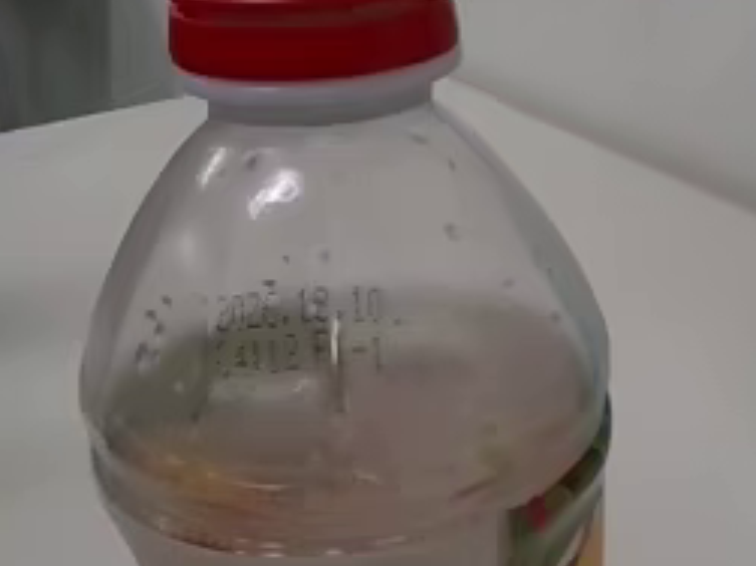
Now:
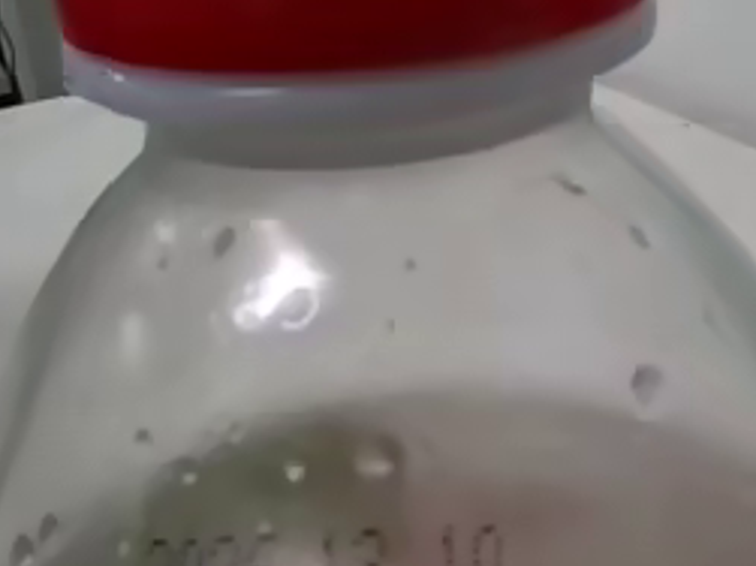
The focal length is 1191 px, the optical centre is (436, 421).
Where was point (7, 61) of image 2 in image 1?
out of view
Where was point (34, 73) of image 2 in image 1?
out of view
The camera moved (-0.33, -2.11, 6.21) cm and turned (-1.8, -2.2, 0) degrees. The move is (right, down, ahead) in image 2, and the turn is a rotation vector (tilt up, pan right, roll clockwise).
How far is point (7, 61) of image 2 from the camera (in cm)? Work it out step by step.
Match in image 1: out of view, so can't triangulate
Estimated depth ~ 299.0 cm
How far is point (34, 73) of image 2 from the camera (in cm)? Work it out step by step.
Match in image 1: out of view, so can't triangulate
Estimated depth ~ 262.3 cm
